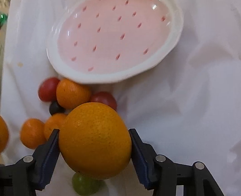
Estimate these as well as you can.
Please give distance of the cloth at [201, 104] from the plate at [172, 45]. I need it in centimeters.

6.7

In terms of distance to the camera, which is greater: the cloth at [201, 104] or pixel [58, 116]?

pixel [58, 116]

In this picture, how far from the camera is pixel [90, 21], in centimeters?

20.8

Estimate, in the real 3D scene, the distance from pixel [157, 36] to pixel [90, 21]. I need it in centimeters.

11.9

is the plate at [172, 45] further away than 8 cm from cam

Yes.

